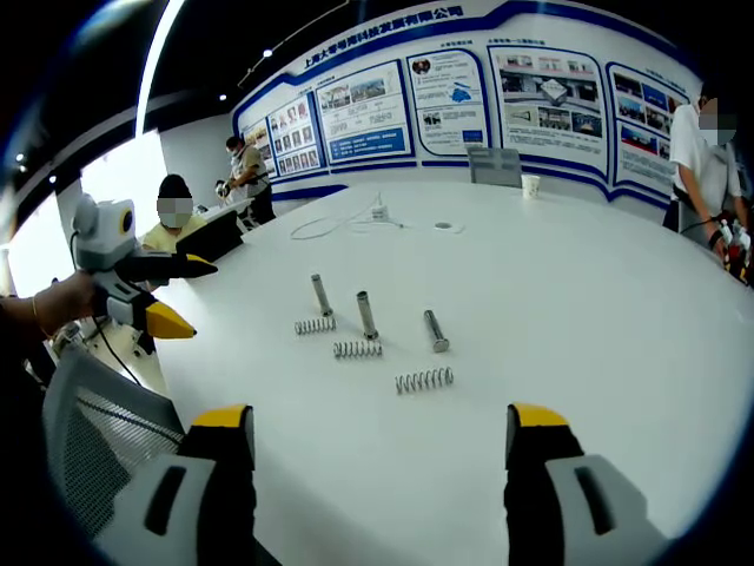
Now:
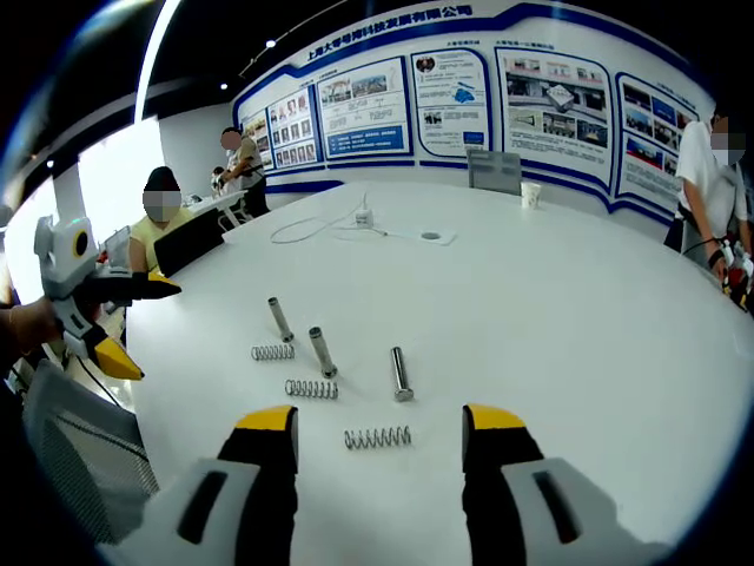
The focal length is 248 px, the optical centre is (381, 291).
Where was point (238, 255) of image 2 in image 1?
[261, 252]
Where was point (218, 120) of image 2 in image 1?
[218, 132]
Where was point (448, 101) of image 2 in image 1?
[445, 102]
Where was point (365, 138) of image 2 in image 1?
[367, 142]
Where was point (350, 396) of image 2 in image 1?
[393, 352]
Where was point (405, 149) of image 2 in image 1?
[407, 150]
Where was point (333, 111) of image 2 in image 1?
[334, 116]
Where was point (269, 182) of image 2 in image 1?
[274, 189]
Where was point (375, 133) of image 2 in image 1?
[376, 137]
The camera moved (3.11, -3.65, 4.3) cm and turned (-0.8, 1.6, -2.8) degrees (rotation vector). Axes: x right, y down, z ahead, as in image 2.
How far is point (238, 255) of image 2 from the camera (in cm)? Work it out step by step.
Same point in image 1: (261, 252)
Lens distortion: too large to triangulate
Depth: about 54.3 cm
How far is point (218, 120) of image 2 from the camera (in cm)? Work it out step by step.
Same point in image 1: (218, 132)
Lens distortion: too large to triangulate
Depth: about 303.7 cm
